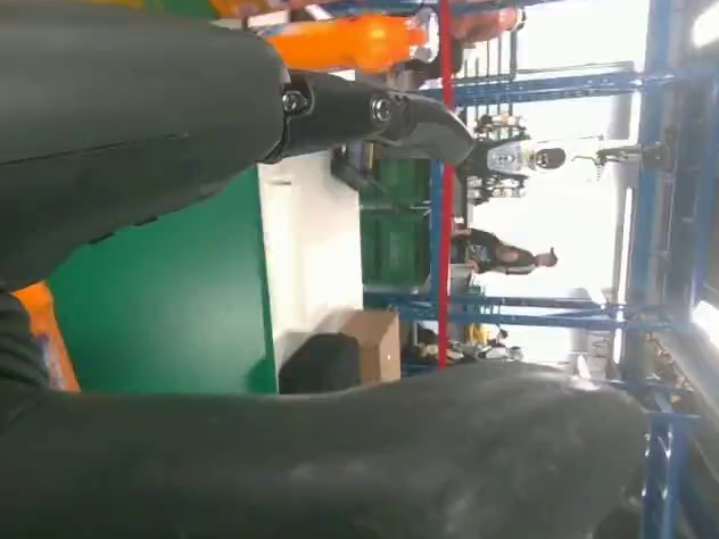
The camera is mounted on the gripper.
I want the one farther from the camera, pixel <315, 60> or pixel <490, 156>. Pixel <490, 156>
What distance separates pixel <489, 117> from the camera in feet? 12.6 feet
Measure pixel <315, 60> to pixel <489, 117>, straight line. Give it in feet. 11.5 feet
